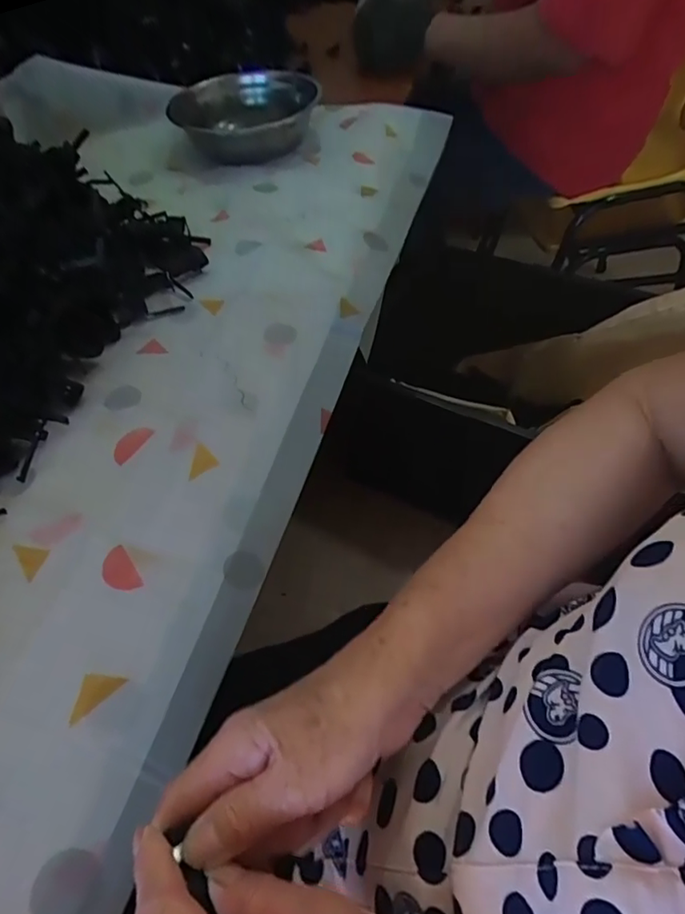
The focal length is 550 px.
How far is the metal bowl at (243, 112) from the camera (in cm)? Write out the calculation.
Opposite edges: (166, 113), (319, 97)
True size: about 22.0 cm
Size in pixels = sqrt((319 - 166)^2 + (113 - 97)^2) = 154 px
Depth = focal length * true size / size in pixels = 550 * 22.0 / 154 = 78.6 cm
